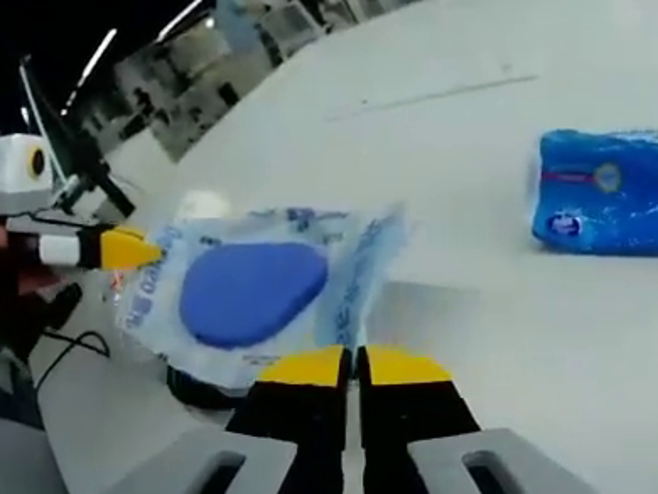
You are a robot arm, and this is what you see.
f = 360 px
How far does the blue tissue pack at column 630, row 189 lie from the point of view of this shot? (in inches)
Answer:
Roughly 6.1 in
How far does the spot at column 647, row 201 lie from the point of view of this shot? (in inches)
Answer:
Roughly 5.8 in
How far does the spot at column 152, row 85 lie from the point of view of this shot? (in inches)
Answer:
Roughly 172.6 in
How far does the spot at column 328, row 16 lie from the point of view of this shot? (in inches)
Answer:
Roughly 104.5 in
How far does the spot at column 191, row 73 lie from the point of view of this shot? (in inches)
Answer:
Roughly 172.8 in
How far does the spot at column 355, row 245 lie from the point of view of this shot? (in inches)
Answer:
Roughly 7.7 in
